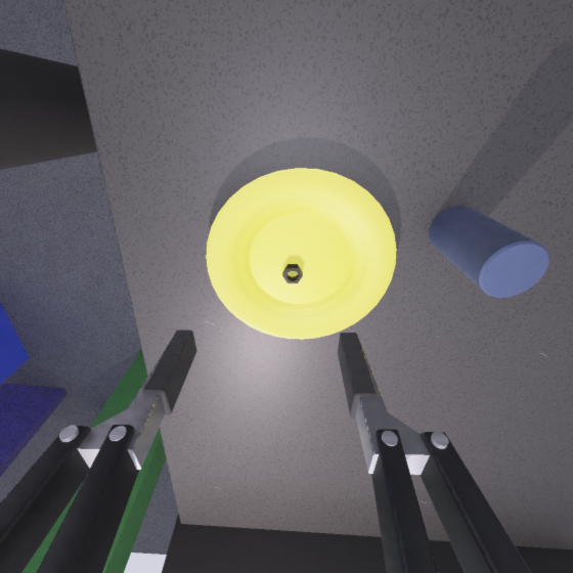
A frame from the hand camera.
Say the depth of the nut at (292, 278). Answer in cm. 25.7 centimeters.
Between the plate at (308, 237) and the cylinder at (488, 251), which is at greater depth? The plate.
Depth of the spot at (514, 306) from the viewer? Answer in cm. 27.8 centimeters.
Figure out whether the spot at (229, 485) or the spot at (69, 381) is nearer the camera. The spot at (229, 485).
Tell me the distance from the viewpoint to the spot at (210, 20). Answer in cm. 17.2 centimeters.
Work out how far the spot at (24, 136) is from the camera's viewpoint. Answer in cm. 22.6 centimeters.
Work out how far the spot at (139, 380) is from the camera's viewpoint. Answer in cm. 141.4 centimeters.
